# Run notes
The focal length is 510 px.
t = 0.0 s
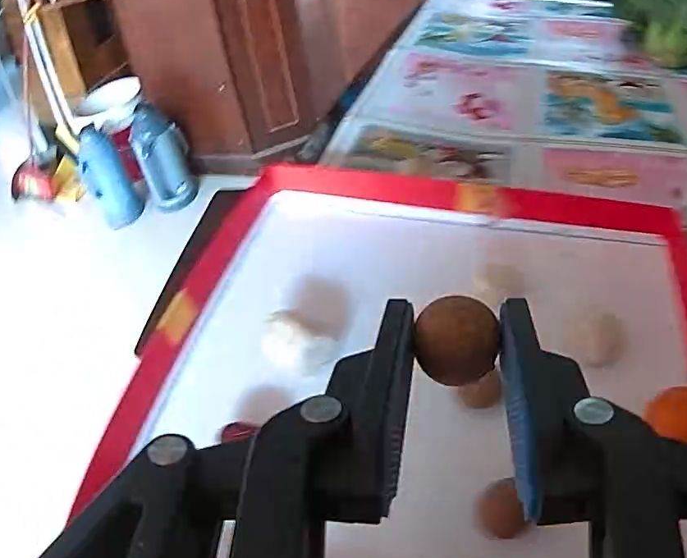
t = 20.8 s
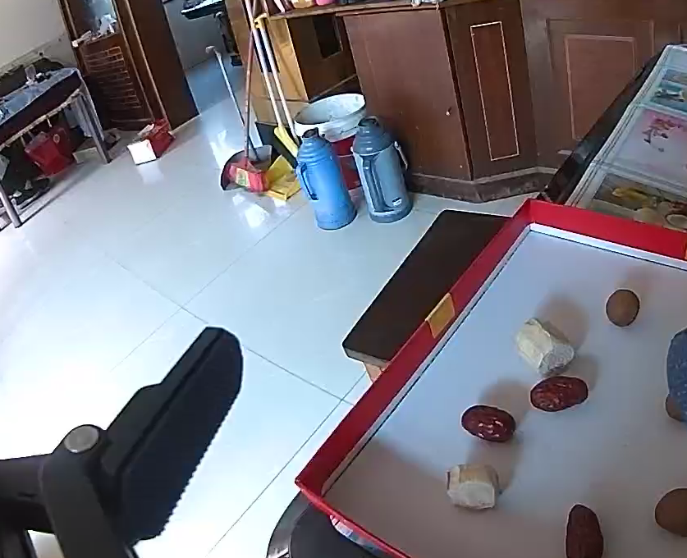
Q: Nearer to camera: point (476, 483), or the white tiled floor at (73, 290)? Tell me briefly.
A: Point (476, 483) is the nearer one.
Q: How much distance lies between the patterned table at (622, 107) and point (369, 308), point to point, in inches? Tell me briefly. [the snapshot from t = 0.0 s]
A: Somewhere around 11.8 in.
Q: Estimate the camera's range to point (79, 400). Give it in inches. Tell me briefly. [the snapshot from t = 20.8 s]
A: The depth is 59.5 in.
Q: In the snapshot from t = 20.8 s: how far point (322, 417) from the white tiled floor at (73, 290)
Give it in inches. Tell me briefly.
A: It comes to 56.9 in.
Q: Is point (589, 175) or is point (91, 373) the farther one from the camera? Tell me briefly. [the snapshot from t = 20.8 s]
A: Point (91, 373) is the more distant one.
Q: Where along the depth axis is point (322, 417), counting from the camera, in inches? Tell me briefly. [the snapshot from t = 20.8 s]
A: That's 48.9 in.
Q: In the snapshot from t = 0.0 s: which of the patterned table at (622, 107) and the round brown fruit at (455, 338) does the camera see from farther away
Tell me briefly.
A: The patterned table is farther.
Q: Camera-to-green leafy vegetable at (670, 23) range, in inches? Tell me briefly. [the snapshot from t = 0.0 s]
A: I'd say 15.0 in.
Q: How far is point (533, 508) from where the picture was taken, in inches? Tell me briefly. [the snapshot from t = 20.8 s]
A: It's 8.5 in away.
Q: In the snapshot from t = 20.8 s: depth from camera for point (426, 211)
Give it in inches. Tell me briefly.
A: Maybe 69.6 in.
